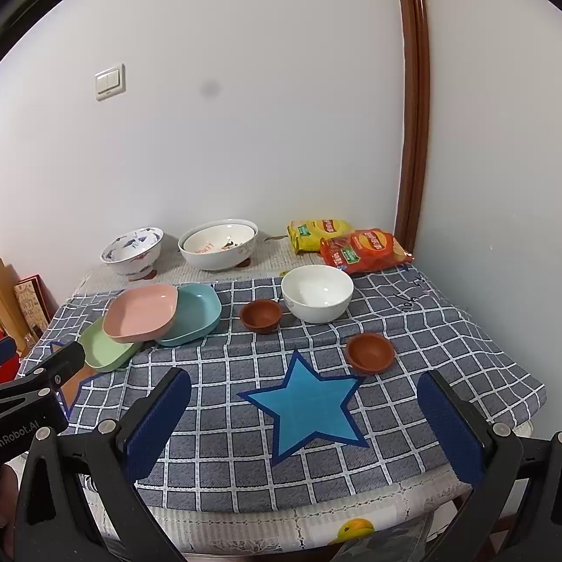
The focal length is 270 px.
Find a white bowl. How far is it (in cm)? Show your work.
Position in the image: (317, 293)
Opposite edges: (282, 294), (352, 294)
Size in the image = 352 - 282 = 70 px
True size ≈ 11.9 cm
Distance from the camera = focal length · true size / size in the image = 270 · 11.9 / 70 = 45.9 cm
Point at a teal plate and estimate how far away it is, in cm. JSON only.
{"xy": [199, 309], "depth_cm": 48.8}
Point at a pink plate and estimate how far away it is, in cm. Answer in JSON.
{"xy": [142, 314], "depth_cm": 42.7}
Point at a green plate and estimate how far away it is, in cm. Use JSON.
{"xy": [105, 356], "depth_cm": 37.7}
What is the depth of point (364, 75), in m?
0.52
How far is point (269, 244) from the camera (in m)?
0.70
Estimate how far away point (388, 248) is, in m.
0.57
